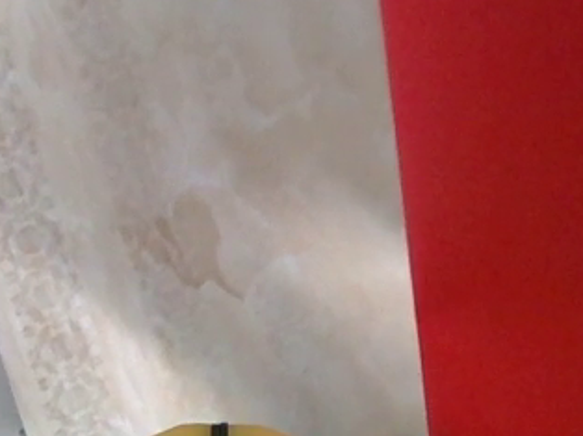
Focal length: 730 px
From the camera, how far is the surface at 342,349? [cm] 15 cm, roughly.
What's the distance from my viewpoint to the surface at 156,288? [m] About 0.23 m from the camera.
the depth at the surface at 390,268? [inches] Somewhere near 5 in.
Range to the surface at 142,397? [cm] Close to 29 cm.
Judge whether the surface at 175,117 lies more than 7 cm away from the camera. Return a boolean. True
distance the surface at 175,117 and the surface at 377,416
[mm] I'd say 83 mm.
